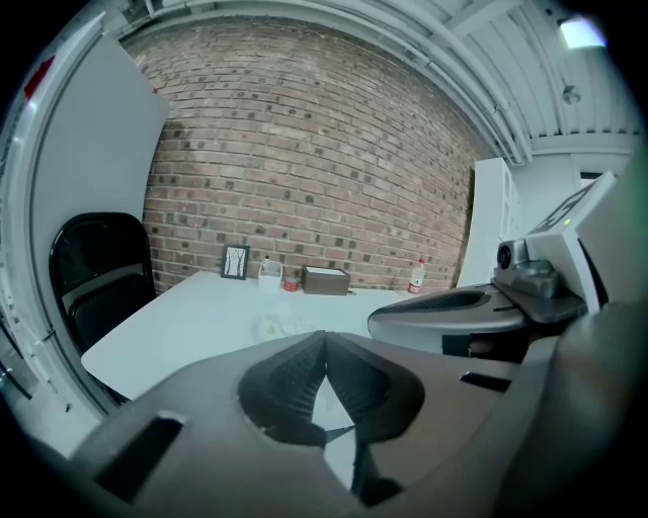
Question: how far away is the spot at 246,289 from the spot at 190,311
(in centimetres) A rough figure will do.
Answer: 23 centimetres.

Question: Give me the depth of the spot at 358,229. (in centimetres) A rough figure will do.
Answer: 77 centimetres.

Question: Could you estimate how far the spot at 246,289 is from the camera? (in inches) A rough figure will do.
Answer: 22 inches.

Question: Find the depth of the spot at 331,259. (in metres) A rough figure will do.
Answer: 0.77 metres.

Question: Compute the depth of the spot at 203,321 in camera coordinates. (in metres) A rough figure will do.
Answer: 0.32 metres.

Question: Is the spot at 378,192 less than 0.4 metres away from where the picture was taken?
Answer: No.

